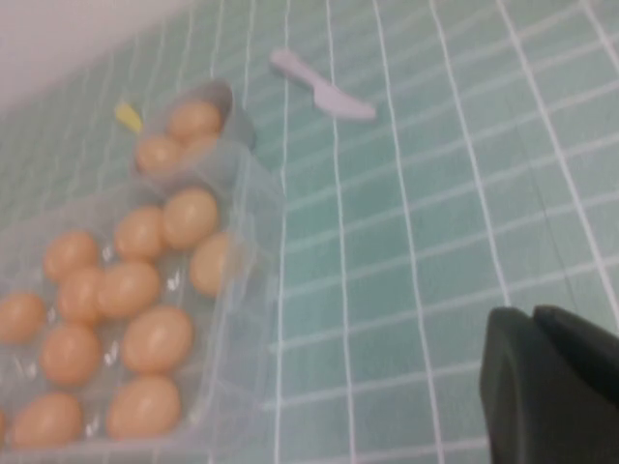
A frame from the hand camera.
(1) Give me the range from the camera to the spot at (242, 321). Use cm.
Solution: 35.9cm
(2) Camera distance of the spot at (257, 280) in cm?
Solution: 38.6cm
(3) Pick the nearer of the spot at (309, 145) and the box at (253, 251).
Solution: The box at (253, 251)
